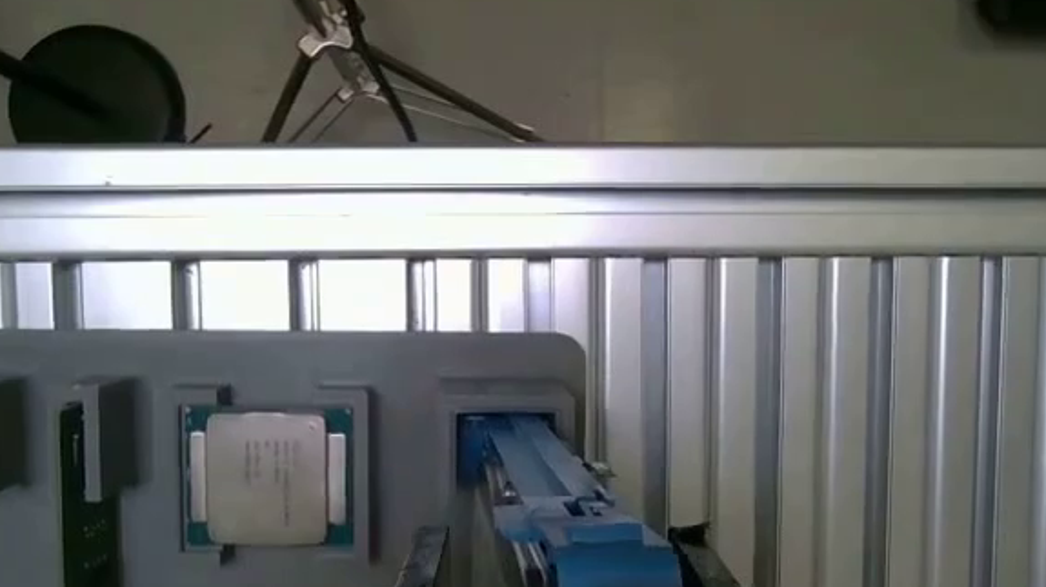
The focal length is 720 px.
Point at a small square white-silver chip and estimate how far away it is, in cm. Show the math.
Pixel: (266, 471)
Endpoints: (266, 413), (266, 544)
Size in pixels = 544 − 413 = 131 px
Physical size ≈ 4.2 cm
Depth = focal length × physical size ÷ size in pixels = 720 × 4.2 ÷ 131 = 23.1 cm
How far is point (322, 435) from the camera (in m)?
0.228
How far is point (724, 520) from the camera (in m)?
0.255
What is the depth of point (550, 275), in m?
0.253
